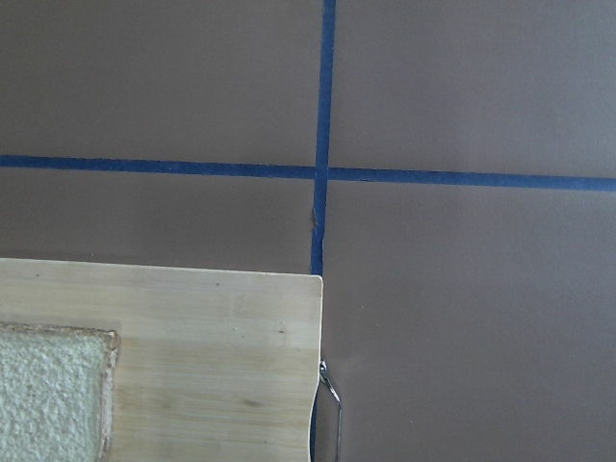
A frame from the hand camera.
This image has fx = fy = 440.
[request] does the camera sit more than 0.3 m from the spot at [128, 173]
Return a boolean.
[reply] true
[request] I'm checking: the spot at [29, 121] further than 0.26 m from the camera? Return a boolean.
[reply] true
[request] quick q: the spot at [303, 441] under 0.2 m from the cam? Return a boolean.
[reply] false
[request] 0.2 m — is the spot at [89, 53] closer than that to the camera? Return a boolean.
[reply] false
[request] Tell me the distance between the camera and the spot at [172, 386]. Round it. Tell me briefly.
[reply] 0.34 m, roughly.
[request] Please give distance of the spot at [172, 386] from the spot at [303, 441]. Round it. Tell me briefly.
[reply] 0.11 m or so.
